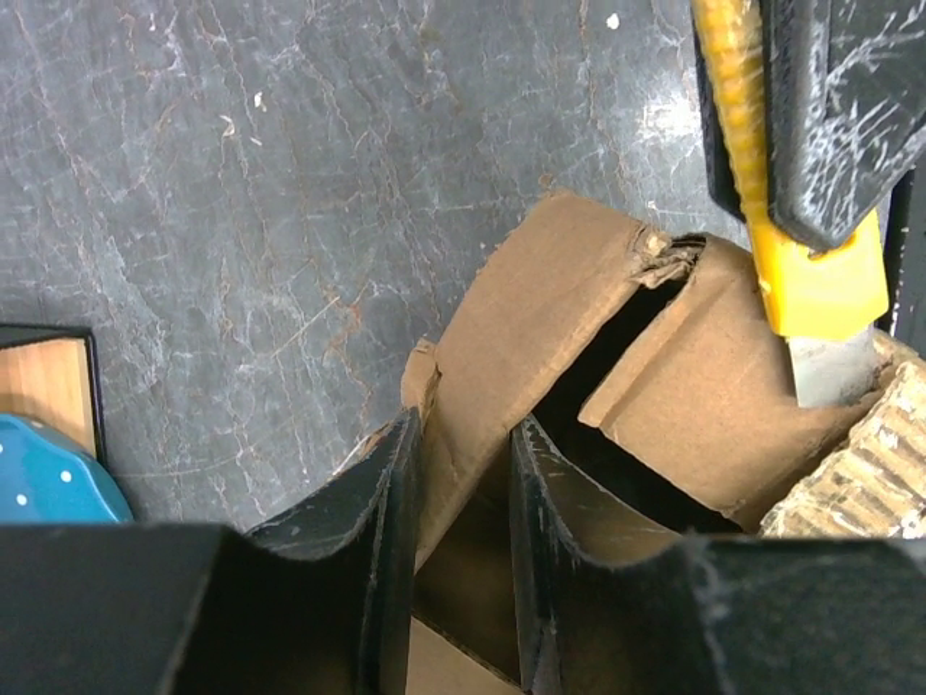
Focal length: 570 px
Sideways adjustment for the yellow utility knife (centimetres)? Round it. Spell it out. Right: seven centimetres
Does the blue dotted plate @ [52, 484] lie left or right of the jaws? Left
